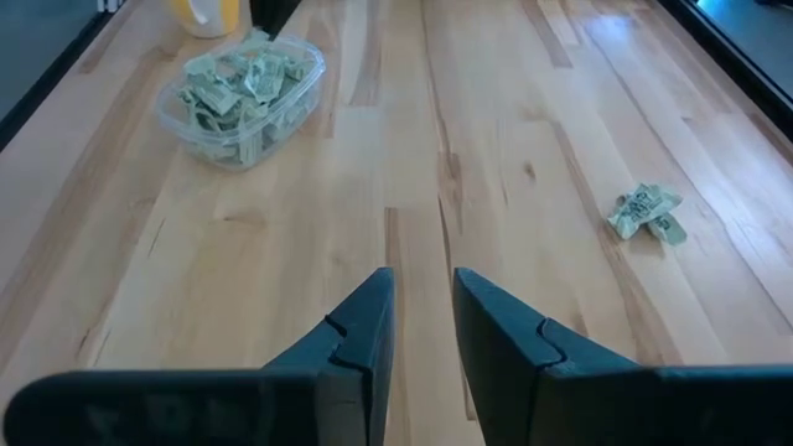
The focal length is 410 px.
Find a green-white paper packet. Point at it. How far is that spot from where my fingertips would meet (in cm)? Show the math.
Where the fingertips would meet: at (432, 290), depth ≈ 10.9 cm
Green-white paper packet: at (651, 202), depth ≈ 31.2 cm
Ahead = object depth − fingertip depth = 31.2 − 10.9 = 20.3 cm
Right of the fingertips ≈ 19.0 cm
Down from the fingertips ≈ -3.3 cm
Straight-line distance = √(ahead² + right² + down²) = √(20.3² + 19.0² + (-3.3)²) = 28.0 cm
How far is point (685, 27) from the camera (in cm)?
53.6
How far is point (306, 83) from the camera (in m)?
0.34
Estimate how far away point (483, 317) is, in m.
0.09
